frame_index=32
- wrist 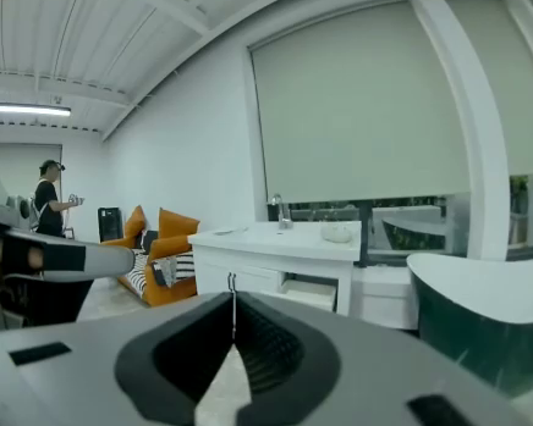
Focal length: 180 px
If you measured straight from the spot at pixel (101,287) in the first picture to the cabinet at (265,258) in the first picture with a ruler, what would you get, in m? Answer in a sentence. The distance separating the spot at pixel (101,287) in the first picture and the cabinet at (265,258) in the first picture is roughly 2.29 m.
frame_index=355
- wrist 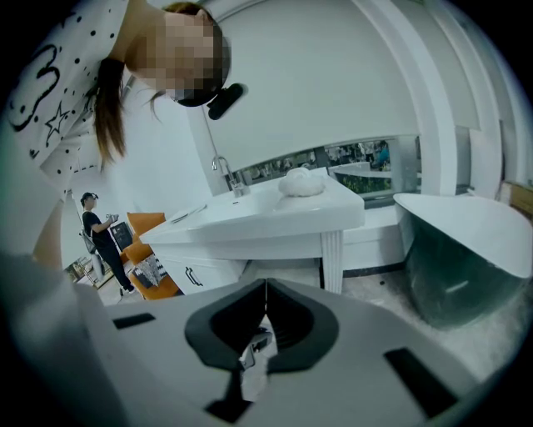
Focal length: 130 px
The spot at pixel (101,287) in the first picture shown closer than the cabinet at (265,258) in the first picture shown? no
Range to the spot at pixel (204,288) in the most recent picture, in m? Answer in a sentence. In camera coordinates, the spot at pixel (204,288) in the most recent picture has a depth of 0.56 m.
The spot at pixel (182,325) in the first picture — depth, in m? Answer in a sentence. The distance from the camera to the spot at pixel (182,325) in the first picture comes out to 0.06 m.
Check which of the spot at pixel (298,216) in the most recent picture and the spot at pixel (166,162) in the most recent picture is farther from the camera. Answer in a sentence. Comparing the spot at pixel (298,216) in the most recent picture with the spot at pixel (166,162) in the most recent picture, the object at greater depth is the spot at pixel (166,162) in the most recent picture.
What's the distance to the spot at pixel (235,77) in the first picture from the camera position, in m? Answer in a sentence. The spot at pixel (235,77) in the first picture sits 1.41 m from the camera.
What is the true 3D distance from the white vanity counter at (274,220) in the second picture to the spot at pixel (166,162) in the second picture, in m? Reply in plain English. Straight-line distance, the white vanity counter at (274,220) in the second picture to the spot at pixel (166,162) in the second picture: 1.22 m.
